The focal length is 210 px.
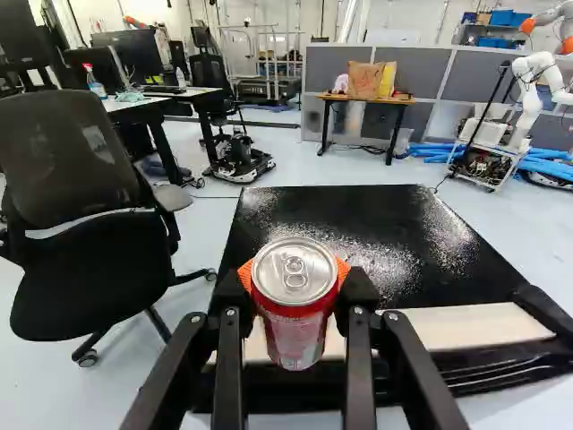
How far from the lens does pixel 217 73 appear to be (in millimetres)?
2258

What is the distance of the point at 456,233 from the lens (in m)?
0.397

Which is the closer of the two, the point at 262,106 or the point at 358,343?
the point at 358,343

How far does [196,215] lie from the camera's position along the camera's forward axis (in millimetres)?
1772

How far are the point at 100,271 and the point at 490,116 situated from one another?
3228mm

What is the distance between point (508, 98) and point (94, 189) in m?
3.606

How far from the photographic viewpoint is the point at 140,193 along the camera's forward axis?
2.825ft

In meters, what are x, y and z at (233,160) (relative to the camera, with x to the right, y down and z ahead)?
(-0.648, -0.671, 2.276)

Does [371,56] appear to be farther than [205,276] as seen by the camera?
Yes

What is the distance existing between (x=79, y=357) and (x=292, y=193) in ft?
3.770

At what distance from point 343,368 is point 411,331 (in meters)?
0.150

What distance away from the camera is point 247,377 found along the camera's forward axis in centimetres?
21.8

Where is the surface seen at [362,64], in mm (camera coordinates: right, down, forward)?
(690, -1614, 2135)

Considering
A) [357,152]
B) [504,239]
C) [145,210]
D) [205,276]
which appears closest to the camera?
[145,210]

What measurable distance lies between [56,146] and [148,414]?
36.65 inches

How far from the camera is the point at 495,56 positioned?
2175 mm

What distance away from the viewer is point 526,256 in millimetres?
1470

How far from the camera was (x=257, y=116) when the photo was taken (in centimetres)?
460.9

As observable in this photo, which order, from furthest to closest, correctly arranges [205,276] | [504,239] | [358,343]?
[504,239] > [205,276] > [358,343]

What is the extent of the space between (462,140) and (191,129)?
4033mm

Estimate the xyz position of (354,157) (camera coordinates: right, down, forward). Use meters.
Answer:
(0.828, -0.902, 2.891)

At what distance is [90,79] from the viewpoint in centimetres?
154.0

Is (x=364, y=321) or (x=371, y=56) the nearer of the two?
(x=364, y=321)
